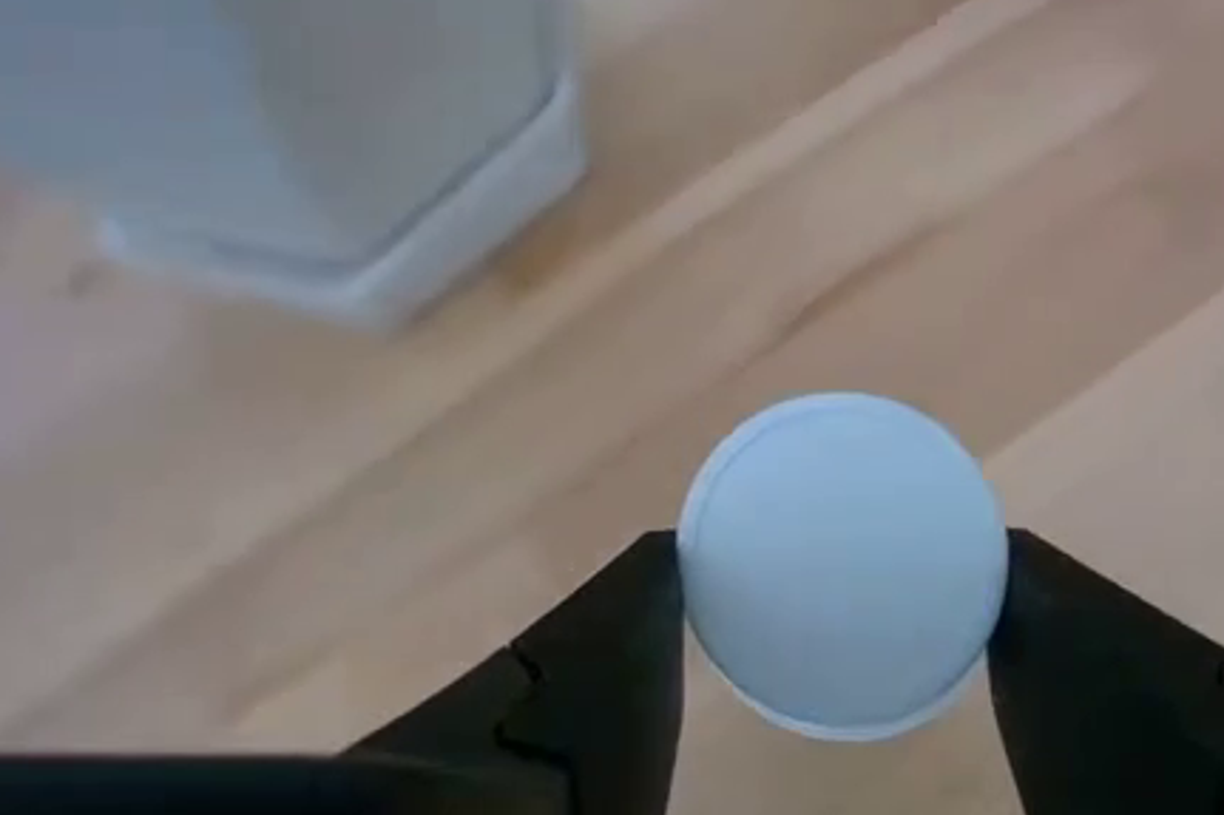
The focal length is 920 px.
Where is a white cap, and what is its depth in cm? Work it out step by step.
Pixel: (839, 526)
Opposite edges: (843, 396), (843, 739)
Span in pixels = 739 - 396 = 343 px
True span ≈ 3.5 cm
Depth = focal length × true span / span in pixels = 920 × 3.5 / 343 = 9.4 cm
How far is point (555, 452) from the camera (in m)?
0.20
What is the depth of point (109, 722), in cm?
19.6
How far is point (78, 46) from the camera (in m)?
0.13
